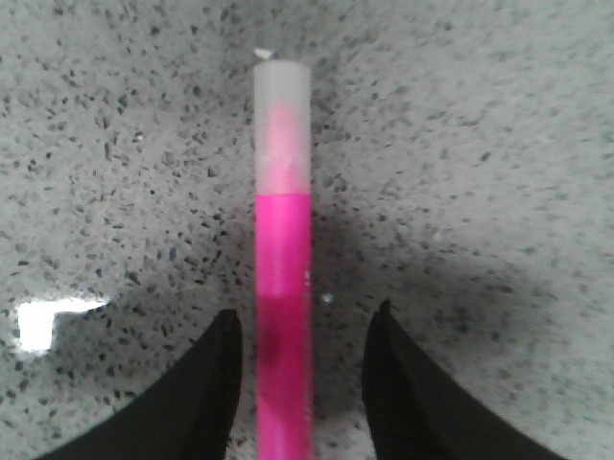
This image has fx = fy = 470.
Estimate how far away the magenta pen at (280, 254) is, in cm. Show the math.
Actual size ≈ 1.4 cm
Endpoints: (255, 254), (311, 254)
Size in pixels = 311 - 255 = 56 px
Depth = focal length · actual size / size in pixels = 470 · 1.4 / 56 = 11.8 cm
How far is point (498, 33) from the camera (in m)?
0.15
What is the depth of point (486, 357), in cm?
14.9
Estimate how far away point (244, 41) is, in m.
0.14
